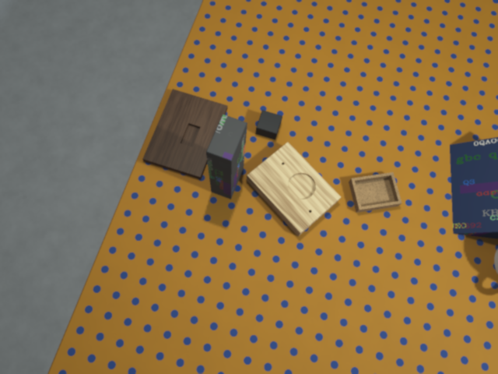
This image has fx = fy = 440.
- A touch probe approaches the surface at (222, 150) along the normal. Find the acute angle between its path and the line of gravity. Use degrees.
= 0
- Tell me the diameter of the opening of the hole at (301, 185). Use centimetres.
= 4.4
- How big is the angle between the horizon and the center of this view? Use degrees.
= 71
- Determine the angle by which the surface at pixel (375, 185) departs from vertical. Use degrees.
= 90
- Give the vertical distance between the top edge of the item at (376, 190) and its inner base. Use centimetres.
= 1.3
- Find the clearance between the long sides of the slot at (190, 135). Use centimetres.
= 2.1
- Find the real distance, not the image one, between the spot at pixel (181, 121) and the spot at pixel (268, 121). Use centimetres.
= 14.6
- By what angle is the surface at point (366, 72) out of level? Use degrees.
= 0
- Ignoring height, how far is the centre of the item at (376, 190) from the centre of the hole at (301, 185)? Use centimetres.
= 12.1
